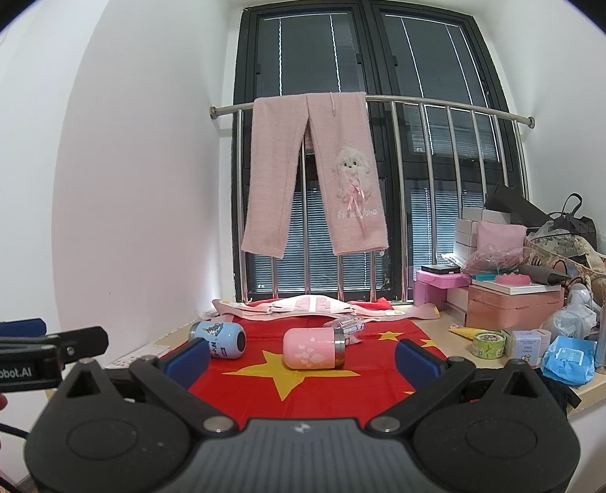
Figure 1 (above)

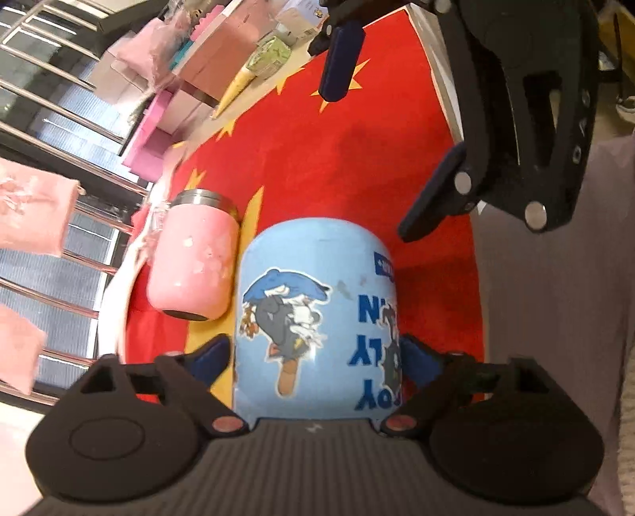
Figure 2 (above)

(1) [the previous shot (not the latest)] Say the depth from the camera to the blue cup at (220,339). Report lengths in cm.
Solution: about 53.3 cm
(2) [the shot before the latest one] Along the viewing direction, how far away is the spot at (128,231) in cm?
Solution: about 59.1 cm
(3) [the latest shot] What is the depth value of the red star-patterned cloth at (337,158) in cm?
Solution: about 22.5 cm
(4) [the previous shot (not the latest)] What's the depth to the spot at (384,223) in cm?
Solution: about 98.7 cm
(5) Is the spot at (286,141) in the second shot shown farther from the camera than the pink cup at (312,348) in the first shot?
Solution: no
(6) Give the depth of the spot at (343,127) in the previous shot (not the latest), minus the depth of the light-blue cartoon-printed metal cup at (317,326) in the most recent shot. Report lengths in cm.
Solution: 88.6 cm
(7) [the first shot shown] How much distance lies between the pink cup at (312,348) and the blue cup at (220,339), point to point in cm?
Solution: about 19.1 cm
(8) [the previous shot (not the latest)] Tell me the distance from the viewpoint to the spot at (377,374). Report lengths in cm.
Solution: about 45.2 cm
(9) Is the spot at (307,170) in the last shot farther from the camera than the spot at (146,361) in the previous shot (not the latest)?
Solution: yes
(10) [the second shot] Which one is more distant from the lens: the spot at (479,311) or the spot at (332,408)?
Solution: the spot at (479,311)
